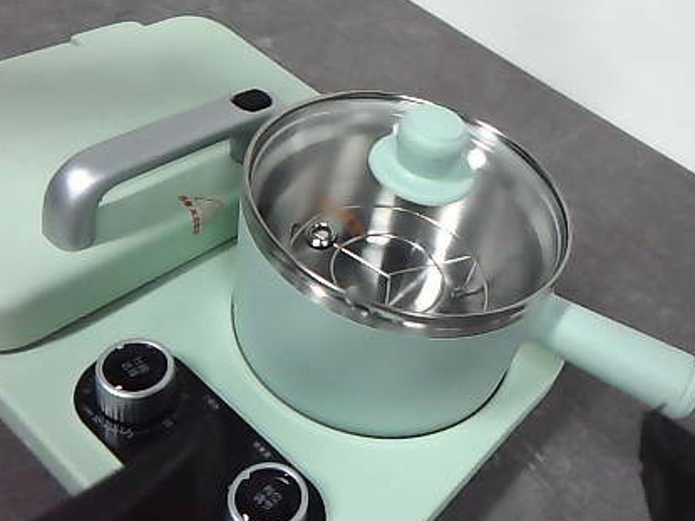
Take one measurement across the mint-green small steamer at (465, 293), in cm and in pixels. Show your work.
True span ≈ 14.7 cm
Opposite edges: (452, 113), (474, 411)
Span in pixels = √((474 - 452)² + (411 - 113)²) = 299 px
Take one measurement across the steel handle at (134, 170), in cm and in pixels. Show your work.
True span ≈ 13.1 cm
Opposite edges: (43, 222), (269, 95)
Span in pixels = √((269 - 43)² + (222 - 95)²) = 259 px
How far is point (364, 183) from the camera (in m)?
0.375
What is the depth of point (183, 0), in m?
0.709
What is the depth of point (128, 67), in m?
0.468
